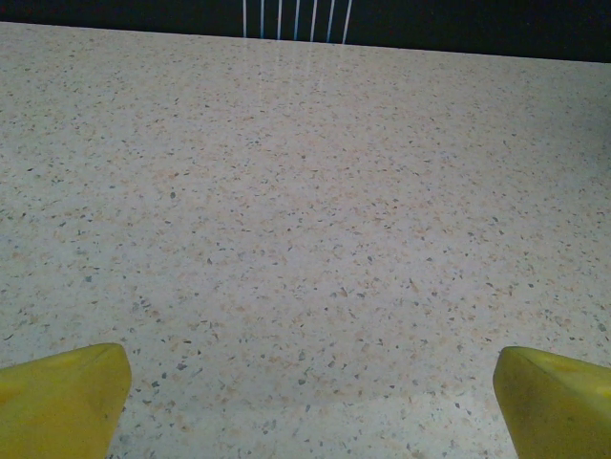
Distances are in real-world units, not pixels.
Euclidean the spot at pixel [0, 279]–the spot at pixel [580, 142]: 17 in
